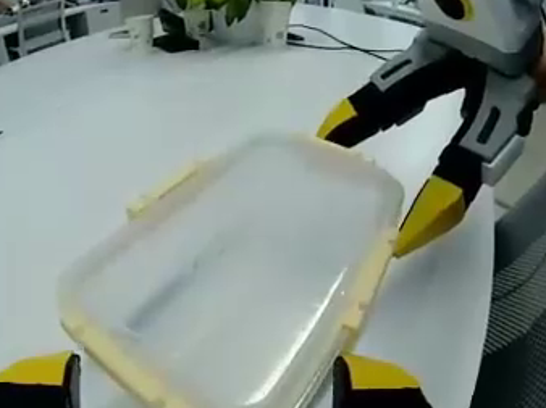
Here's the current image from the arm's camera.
Camera-to-pixel (107, 402) range? (Unit: m)
0.140 m
Which is at less depth: pixel (83, 73) or pixel (414, 334)?
pixel (414, 334)
Determine whether pixel (46, 24) is positioned farther from the camera than pixel (367, 279). Answer yes or no.
yes
Is pixel (377, 23) set back farther from the camera than pixel (58, 31)? Answer yes or no.
no
